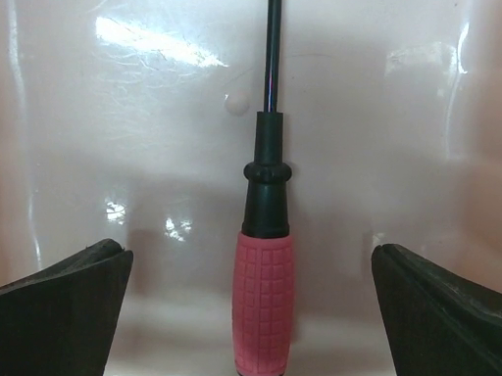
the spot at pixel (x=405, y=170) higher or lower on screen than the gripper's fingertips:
higher
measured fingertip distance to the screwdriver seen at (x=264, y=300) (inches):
0.7
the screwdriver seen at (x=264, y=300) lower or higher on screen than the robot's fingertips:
lower
